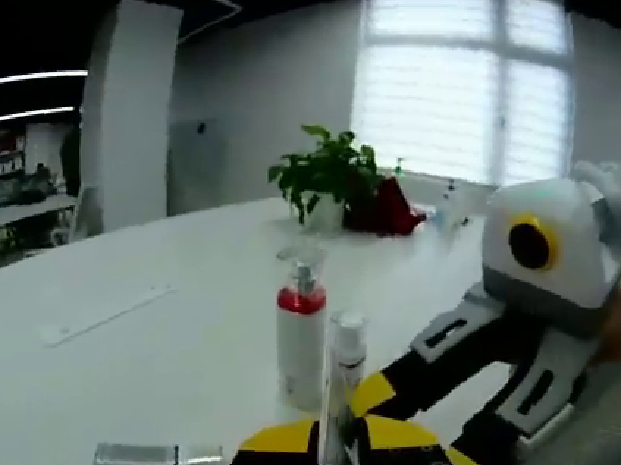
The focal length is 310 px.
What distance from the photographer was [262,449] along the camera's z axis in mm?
76

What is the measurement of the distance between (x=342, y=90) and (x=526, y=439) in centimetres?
277.0

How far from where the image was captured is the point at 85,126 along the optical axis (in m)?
2.336

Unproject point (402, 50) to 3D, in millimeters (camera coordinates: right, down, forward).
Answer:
(727, -1554, 2211)

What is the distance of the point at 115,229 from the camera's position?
2519 millimetres

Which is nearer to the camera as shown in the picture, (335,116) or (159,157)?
(335,116)

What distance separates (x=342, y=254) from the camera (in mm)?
815

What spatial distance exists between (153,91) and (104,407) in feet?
10.044

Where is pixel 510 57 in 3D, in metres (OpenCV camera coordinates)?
(1.493, -1.444, 1.785)

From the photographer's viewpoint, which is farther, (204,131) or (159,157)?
(204,131)

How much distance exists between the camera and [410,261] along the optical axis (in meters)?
0.790

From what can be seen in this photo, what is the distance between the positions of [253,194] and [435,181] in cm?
176.0

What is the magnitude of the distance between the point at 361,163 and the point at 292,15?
2.511m

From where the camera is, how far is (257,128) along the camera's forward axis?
2.973 metres

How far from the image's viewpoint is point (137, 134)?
2.521 meters

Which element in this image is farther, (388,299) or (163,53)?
(163,53)

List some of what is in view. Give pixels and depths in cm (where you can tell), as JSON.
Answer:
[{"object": "potted plant", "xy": [326, 173], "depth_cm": 95.6}, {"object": "clear bottle", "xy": [157, 462]}, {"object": "red-collared pump bottle", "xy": [300, 342], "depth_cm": 26.8}, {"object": "small white bottle", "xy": [348, 346], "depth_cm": 24.6}, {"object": "white table", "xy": [77, 379], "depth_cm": 28.5}, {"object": "tube", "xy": [332, 415]}]

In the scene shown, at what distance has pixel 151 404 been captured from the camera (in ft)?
0.899
